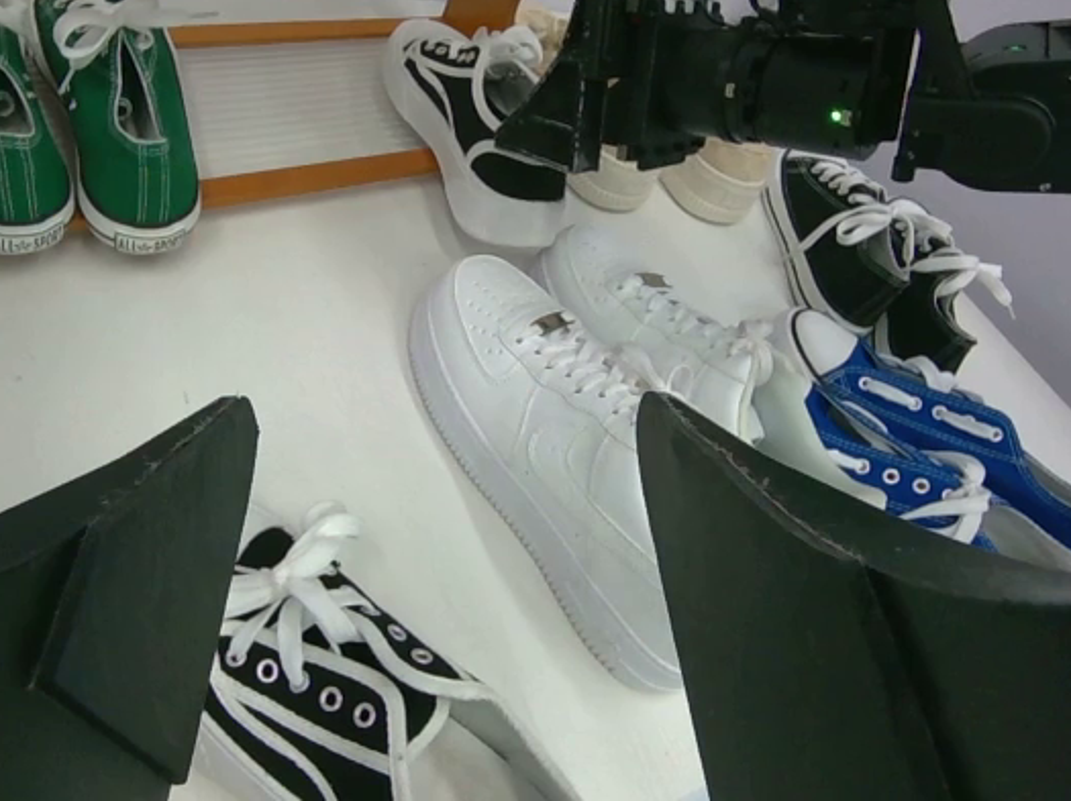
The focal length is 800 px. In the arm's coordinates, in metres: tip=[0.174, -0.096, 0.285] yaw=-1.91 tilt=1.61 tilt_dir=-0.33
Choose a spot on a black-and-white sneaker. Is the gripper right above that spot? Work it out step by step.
Black-and-white sneaker: pixel (331, 704)
Going straight down, the gripper lands at: (270, 732)
Offset right in the picture ≈ 0.020 m
Offset up in the picture ≈ 0.008 m
Picture right, in the arm's axes = (cos(yaw), sin(yaw)) = (cos(-1.91), sin(-1.91)) = (-0.333, -0.943)
Picture up, in the arm's axes = (-sin(yaw), cos(yaw)) = (0.943, -0.333)
Move = offset right · picture right + offset up · picture up = 0.020 · (-0.333, -0.943) + 0.008 · (0.943, -0.333) = (0.001, -0.022) m
New position = tip + move = (0.174, -0.096) + (0.001, -0.022) = (0.175, -0.118) m
Distance to move = √(0.001² + (-0.022)²) = 0.022 m
Lined up (within 0.02 m)? 0.022 ≥ 0.02, so no
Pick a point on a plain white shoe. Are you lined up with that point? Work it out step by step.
Plain white shoe: pixel (706, 361)
Going straight down, the gripper lands at: (270, 732)
Offset right in the picture ≈ 0.212 m
Offset up in the picture ≈ 0.200 m
Picture right, in the arm's axes = (cos(yaw), sin(yaw)) = (cos(-1.91), sin(-1.91)) = (-0.333, -0.943)
Picture up, in the arm's axes = (-sin(yaw), cos(yaw)) = (0.943, -0.333)
Move = offset right · picture right + offset up · picture up = 0.212 · (-0.333, -0.943) + 0.200 · (0.943, -0.333) = (0.118, -0.267) m
New position = tip + move = (0.174, -0.096) + (0.118, -0.267) = (0.292, -0.363) m
Distance to move = √(0.118² + (-0.267)²) = 0.292 m
Lined up (within 0.02 m)? 0.292 ≥ 0.02, so no
